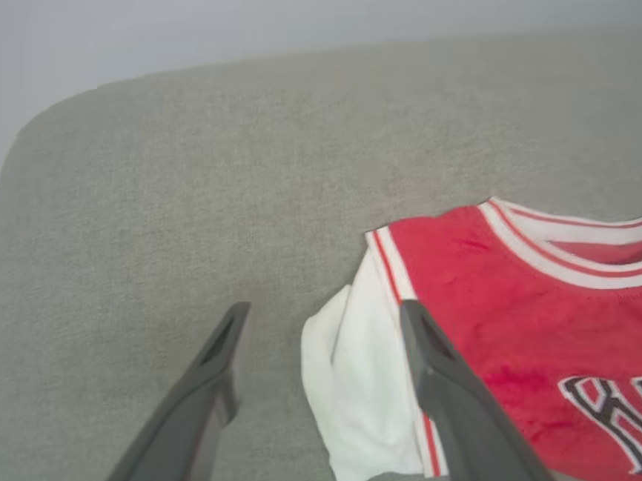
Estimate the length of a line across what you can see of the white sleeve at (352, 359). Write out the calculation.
True size ≈ 10.3 cm
Endpoints: (338, 292), (376, 474)
Apparent size = sqrt((376 - 338)^2 + (474 - 292)^2) = 186 px
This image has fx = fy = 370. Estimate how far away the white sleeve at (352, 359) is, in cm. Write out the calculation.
Distance = focal length * true size / apparent size = 370 * 10.3 / 186 = 20.5 cm
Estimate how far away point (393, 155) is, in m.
0.280
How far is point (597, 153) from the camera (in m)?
0.278
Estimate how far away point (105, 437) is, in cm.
21.7
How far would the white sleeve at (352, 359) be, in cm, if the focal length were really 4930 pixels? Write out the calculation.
Distance = focal length * true size / apparent size = 4930 * 10.3 / 186 = 273.0 cm
